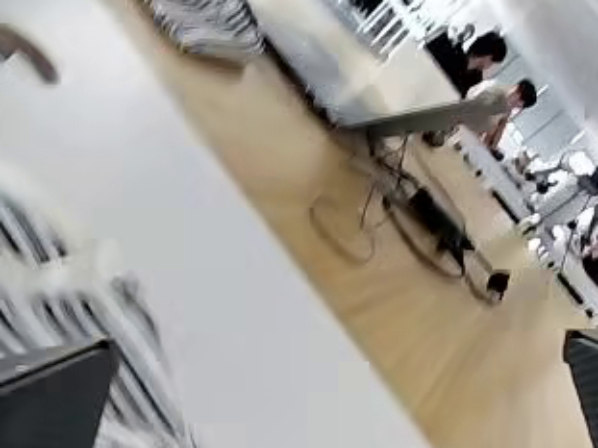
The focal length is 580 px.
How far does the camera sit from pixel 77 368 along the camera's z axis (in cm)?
9.3

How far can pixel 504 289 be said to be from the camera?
0.794 m

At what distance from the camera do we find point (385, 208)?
2.250 feet

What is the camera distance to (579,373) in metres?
0.093

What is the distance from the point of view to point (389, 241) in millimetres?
636

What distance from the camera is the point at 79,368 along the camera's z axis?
0.304 ft
